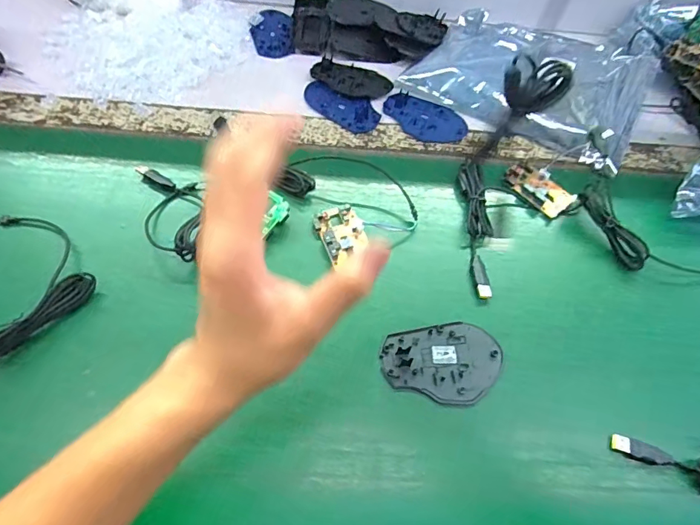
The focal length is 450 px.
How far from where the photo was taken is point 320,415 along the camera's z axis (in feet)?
1.285

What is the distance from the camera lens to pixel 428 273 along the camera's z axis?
0.460 metres

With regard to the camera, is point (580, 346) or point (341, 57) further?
point (341, 57)

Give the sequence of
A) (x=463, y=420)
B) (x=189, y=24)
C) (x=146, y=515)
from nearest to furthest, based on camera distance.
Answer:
(x=146, y=515), (x=463, y=420), (x=189, y=24)

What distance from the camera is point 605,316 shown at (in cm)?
44.6

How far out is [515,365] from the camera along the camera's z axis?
16.19 inches

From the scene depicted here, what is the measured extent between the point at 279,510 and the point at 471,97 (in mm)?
522

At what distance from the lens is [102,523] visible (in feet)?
0.833

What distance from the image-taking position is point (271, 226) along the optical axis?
0.462 m

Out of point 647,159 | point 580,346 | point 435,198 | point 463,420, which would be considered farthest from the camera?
point 647,159

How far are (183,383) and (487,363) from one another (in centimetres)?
27.7

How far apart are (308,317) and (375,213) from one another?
0.911 feet

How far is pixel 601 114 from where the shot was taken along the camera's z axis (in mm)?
573

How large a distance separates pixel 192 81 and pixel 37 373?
389 millimetres

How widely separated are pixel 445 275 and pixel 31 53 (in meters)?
0.608

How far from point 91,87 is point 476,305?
1.753 feet

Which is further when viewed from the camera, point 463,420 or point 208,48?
point 208,48

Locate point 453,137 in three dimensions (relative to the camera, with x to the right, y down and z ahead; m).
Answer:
(0.130, -0.157, 0.563)

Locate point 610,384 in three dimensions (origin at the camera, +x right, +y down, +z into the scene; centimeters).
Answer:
(23.9, 11.2, 40.8)

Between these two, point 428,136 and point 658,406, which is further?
point 428,136

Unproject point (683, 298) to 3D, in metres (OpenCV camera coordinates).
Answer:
(0.352, 0.038, 0.469)

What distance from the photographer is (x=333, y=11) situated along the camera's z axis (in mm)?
651

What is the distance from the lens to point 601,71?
610 mm
